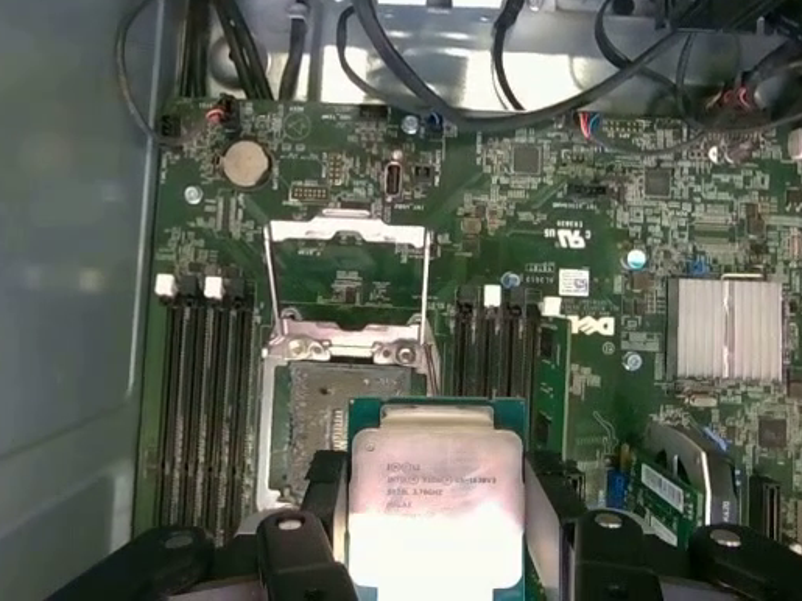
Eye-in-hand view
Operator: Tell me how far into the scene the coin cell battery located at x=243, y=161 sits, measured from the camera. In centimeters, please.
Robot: around 26.7 cm
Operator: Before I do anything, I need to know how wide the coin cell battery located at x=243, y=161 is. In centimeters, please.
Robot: around 2.2 cm
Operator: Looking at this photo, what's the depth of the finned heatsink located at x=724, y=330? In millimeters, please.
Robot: around 255 mm
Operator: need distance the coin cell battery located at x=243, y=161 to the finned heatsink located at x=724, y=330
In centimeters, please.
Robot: around 21.5 cm
